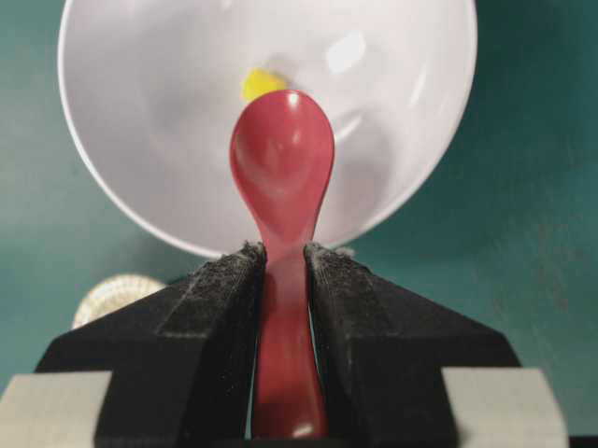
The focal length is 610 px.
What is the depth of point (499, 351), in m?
0.083
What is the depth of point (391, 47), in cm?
24.1
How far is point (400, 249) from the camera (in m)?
0.270
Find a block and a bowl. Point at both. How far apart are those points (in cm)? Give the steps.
Block: at (263, 83), depth ≈ 24.9 cm
Bowl: at (140, 112), depth ≈ 25.0 cm
Offset in the image plane ≈ 5.2 cm
Depth offset = 25.0 - 24.9 = 0.1 cm
Distance = sqrt(offset in the image plane^2 + depth offset^2) = sqrt(5.2^2 + 0.1^2) = 5.2 cm
